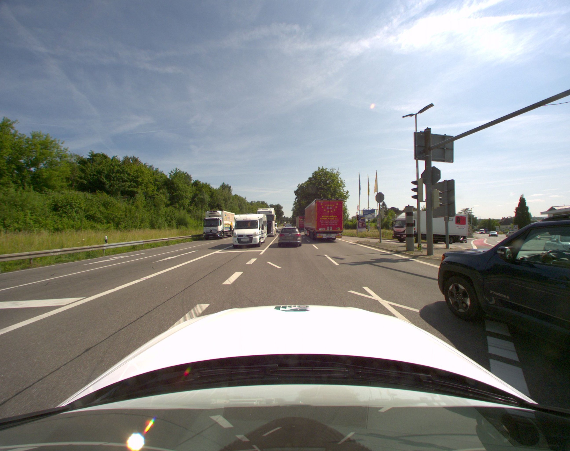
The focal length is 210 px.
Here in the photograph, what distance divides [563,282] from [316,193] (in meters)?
57.0

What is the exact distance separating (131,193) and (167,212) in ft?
26.2

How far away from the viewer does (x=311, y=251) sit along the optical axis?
12830 mm

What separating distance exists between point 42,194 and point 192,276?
38530 millimetres

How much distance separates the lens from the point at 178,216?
156ft

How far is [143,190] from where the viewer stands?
4351cm

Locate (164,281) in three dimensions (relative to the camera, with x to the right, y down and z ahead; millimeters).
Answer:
(-3686, 1689, 6326)

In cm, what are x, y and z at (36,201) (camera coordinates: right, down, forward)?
(-2975, -259, 2513)

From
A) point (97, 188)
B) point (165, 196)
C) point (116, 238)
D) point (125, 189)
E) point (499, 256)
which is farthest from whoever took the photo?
point (165, 196)

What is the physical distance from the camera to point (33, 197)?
2489cm

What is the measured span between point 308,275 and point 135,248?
57.7ft

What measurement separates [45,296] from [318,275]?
281 inches

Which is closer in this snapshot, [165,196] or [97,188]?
[97,188]

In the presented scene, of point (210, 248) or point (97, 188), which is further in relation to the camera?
point (97, 188)

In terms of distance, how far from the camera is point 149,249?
1828cm

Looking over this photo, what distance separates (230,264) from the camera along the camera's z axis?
8.90 m

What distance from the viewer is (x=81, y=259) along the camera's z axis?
12803 mm

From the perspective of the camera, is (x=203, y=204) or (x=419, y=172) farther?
(x=203, y=204)

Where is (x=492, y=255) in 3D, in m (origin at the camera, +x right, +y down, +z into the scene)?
(3.02, 0.46, 3.17)

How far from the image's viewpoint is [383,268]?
302 inches

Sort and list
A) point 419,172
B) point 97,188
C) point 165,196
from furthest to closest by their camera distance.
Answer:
point 165,196
point 97,188
point 419,172

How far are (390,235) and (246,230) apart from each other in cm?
2334

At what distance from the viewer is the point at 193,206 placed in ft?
175
